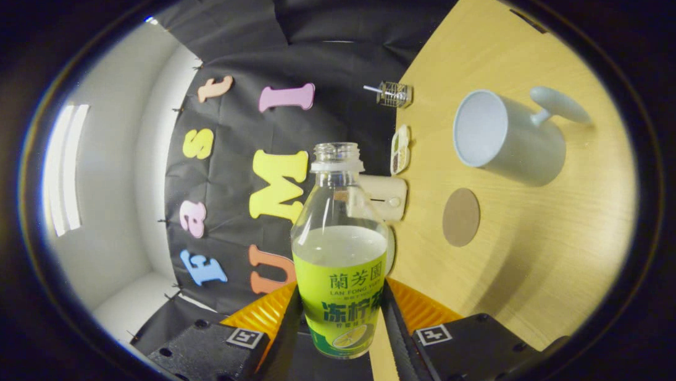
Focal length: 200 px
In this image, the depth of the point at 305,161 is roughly 84.7 cm.
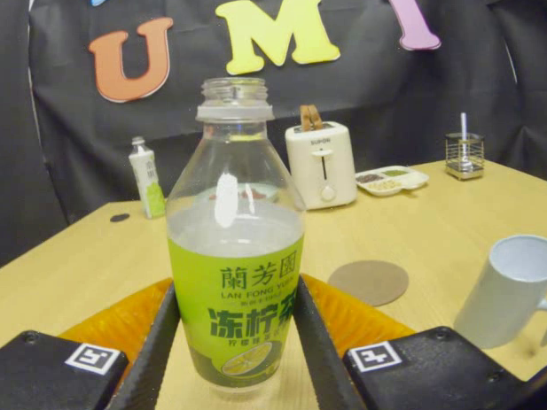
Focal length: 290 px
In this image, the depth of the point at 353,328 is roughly 10.0 cm.
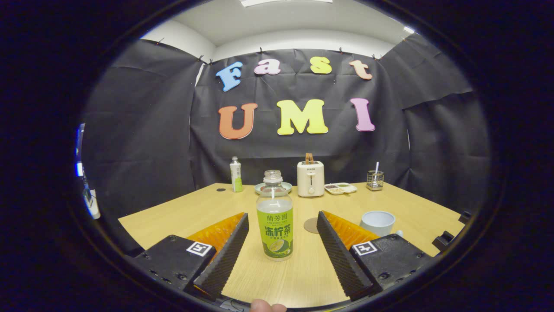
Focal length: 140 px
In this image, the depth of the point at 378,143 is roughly 83.5 cm.
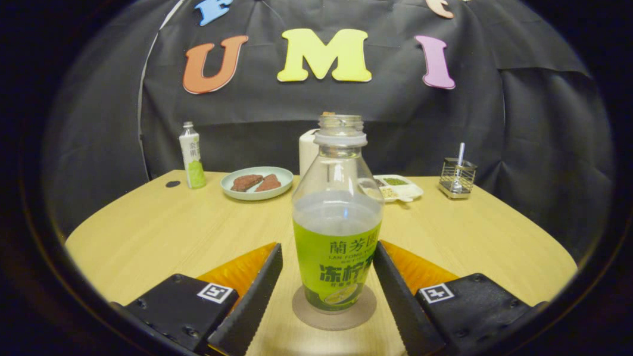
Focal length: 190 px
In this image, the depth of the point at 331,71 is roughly 58.3 cm.
